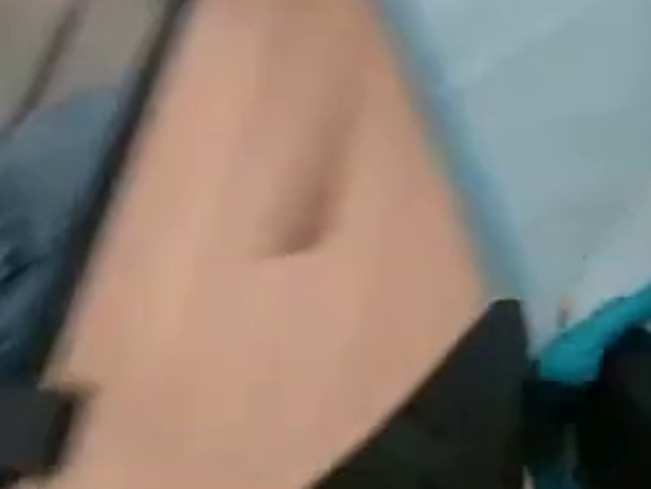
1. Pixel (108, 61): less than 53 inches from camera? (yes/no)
No
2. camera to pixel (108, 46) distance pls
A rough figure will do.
79 inches
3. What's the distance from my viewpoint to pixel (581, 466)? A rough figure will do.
4 inches
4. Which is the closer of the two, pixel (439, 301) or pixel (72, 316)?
Pixel (439, 301)
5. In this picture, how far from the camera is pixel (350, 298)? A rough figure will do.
8 inches
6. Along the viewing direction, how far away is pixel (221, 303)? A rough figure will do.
9 inches
